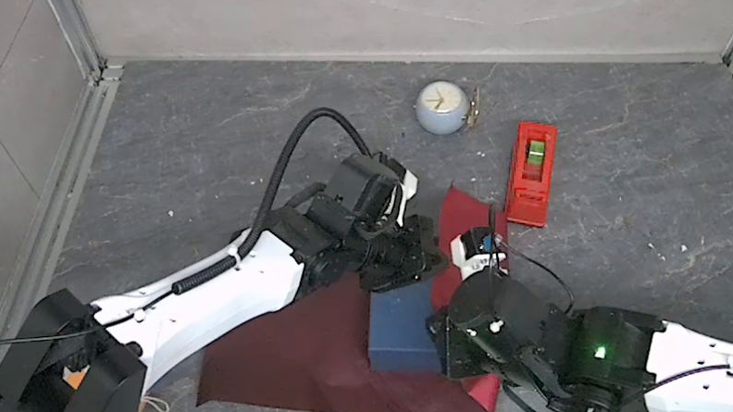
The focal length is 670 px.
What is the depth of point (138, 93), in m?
1.187
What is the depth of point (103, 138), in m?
1.130
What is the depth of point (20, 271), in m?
1.022
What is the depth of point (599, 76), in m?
1.211
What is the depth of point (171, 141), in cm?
111.5
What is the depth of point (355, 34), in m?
1.219
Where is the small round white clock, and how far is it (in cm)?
(439, 109), 111.0 cm
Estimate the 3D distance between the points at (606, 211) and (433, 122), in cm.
30.4
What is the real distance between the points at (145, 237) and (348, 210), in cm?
48.0
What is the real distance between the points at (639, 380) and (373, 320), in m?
0.393
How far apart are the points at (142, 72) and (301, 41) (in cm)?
29.0
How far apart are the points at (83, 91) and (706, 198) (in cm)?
109.8
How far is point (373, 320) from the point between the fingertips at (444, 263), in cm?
11.6
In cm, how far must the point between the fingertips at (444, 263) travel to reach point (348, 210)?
22.1
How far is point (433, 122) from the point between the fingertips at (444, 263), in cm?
33.2
